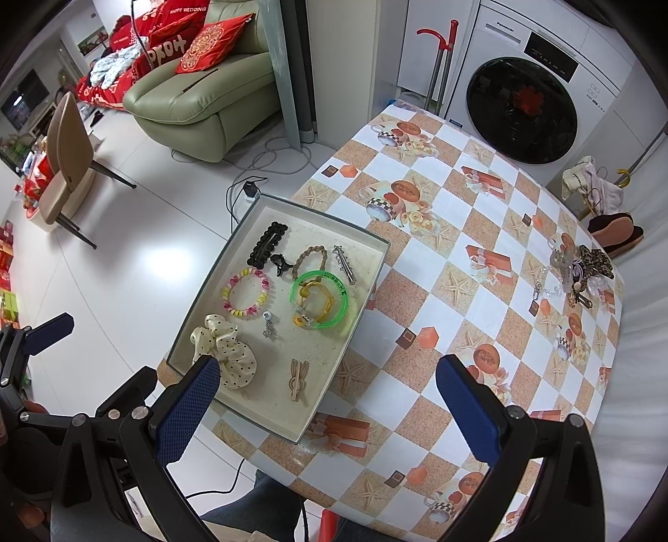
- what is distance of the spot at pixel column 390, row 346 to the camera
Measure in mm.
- Roughly 334 mm from the viewpoint.
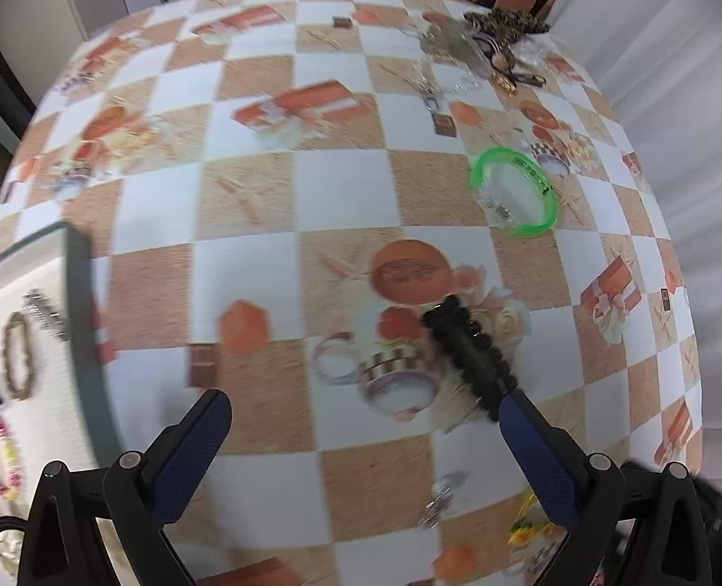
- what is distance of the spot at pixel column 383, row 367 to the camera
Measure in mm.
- Roughly 178 mm from the viewpoint.
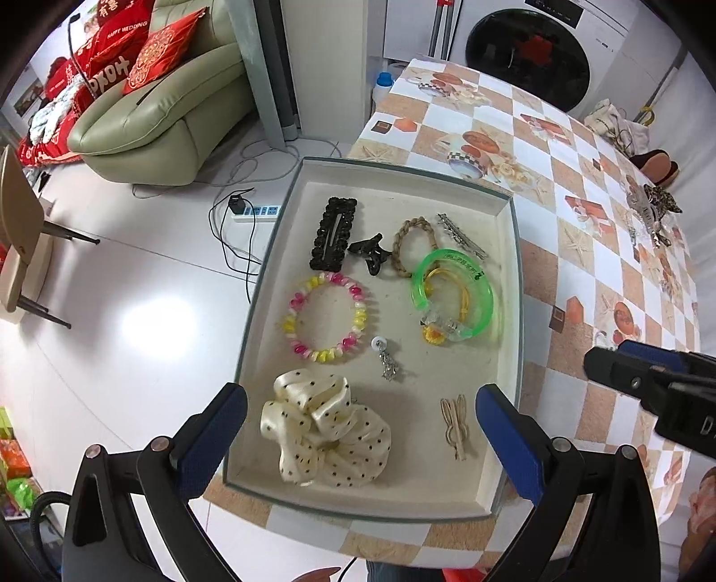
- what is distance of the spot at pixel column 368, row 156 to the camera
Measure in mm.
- Roughly 278 mm from the viewpoint.
